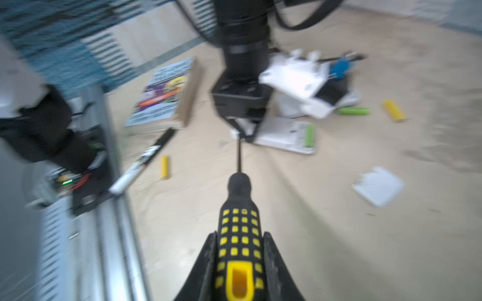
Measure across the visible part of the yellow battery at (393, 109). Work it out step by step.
Real size ≈ 4.2 cm
Edges: (386, 100), (402, 121)
Apparent size = √((402 − 386)² + (121 − 100)²) = 26 px
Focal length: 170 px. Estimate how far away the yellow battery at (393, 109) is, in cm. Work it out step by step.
Distance from the camera = focal length × real size ÷ apparent size = 170 × 4.2 ÷ 26 = 27.5 cm
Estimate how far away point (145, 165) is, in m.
0.306
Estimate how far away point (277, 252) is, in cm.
6.9
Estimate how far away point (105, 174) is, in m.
0.315
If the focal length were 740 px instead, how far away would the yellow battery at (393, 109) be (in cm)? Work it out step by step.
Distance from the camera = focal length × real size ÷ apparent size = 740 × 4.2 ÷ 26 = 119.5 cm
